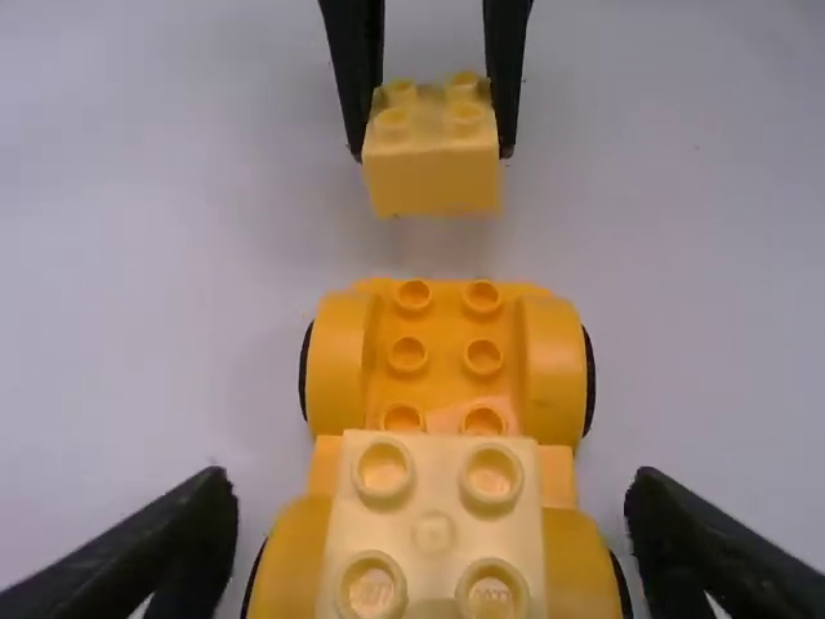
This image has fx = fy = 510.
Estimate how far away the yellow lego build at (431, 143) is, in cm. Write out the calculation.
True span ≈ 3.2 cm
Endpoints: (362, 148), (498, 140)
Apparent span = √((498 − 362)² + (148 − 140)²) = 136 px
Depth = focal length × true span ÷ apparent span = 510 × 3.2 ÷ 136 = 12.0 cm
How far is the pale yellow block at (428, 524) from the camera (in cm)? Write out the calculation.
True span ≈ 3.1 cm
Endpoints: (329, 524), (542, 524)
Apparent span = 542 − 329 = 213 px
Depth = focal length × true span ÷ apparent span = 510 × 3.1 ÷ 213 = 7.4 cm
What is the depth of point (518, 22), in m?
0.116
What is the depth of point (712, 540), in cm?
6.7
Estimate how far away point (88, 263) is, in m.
0.161
